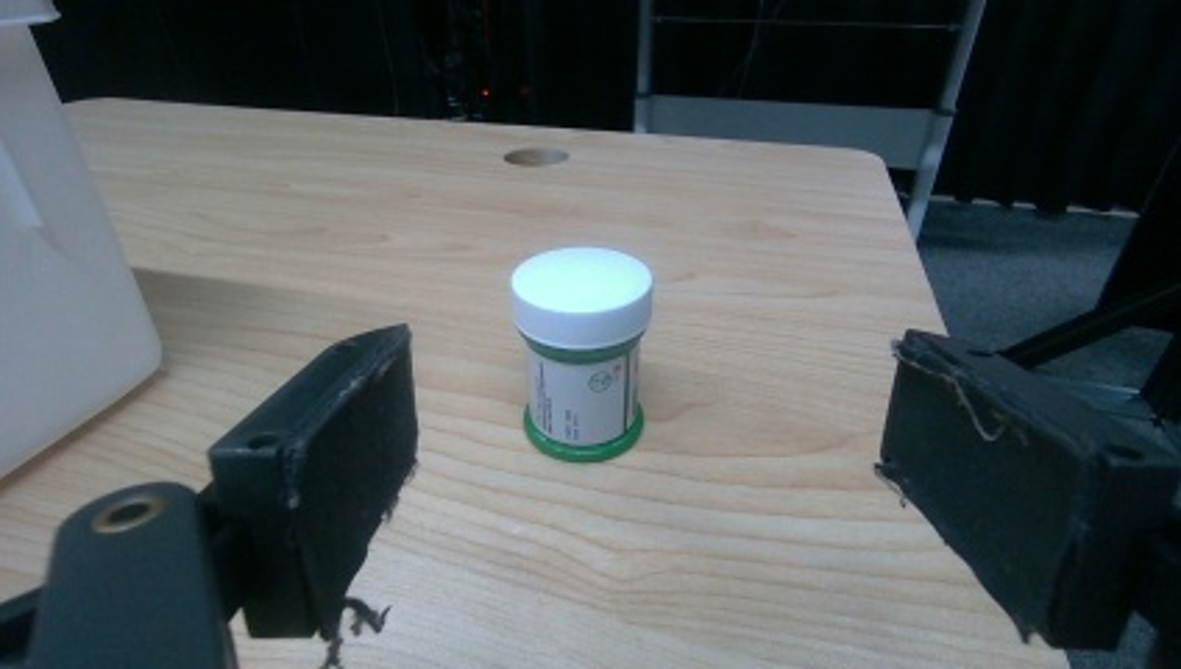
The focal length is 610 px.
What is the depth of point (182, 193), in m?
0.390
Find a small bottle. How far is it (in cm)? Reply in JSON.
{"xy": [580, 285], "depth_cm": 16.3}
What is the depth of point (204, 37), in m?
1.754
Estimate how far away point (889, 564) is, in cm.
15.1
